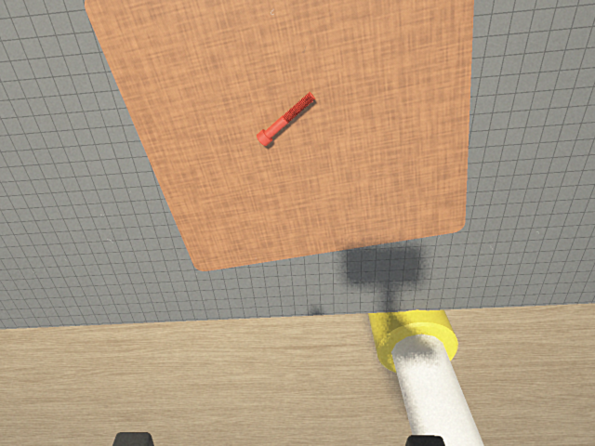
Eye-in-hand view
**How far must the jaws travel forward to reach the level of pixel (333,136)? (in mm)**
Looks like 269 mm.

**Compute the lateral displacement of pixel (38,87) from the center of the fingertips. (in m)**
Around 0.197 m left.

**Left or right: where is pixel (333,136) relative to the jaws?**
Pretty sure it's right.

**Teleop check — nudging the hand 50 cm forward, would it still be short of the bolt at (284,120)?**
no

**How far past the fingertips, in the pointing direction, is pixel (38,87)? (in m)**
About 0.274 m.

